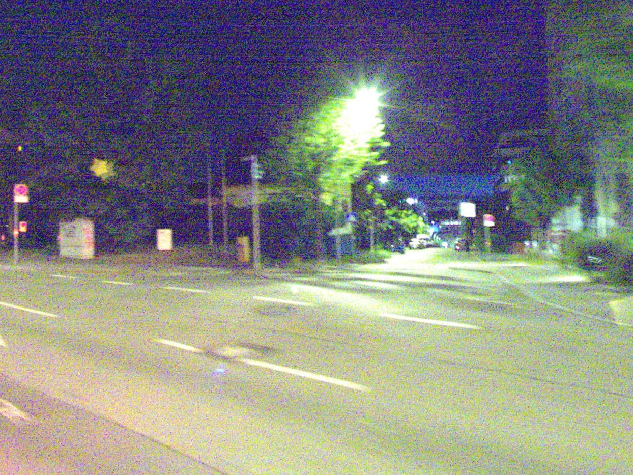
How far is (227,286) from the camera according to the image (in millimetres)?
11156

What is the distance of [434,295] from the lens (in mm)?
10344

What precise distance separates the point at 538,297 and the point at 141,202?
16.5m

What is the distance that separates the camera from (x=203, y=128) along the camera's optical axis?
2444 cm

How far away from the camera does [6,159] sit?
29256mm

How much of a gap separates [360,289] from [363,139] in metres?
15.3

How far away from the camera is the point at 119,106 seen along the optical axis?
2332 centimetres

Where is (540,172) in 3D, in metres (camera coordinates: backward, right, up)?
(-25.45, 11.01, 3.12)

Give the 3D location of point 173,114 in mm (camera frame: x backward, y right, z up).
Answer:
(-22262, -6415, 5326)

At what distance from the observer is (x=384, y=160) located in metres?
23.8

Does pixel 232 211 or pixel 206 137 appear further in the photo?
pixel 232 211

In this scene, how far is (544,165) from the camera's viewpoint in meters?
25.4

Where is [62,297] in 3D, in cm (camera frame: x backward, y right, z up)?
(-991, -504, -115)

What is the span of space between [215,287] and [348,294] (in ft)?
10.1

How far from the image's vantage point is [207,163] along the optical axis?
95.5 feet

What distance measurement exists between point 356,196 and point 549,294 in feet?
121

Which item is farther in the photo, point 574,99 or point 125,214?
point 574,99

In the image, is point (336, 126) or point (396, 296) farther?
point (336, 126)

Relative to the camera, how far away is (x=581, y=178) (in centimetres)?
2628

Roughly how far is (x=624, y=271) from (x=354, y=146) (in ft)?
51.8

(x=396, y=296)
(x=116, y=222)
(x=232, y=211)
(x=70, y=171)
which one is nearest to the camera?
(x=396, y=296)

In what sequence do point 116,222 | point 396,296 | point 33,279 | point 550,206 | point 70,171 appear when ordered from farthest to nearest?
1. point 550,206
2. point 116,222
3. point 70,171
4. point 33,279
5. point 396,296

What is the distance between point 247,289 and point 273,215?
813 inches
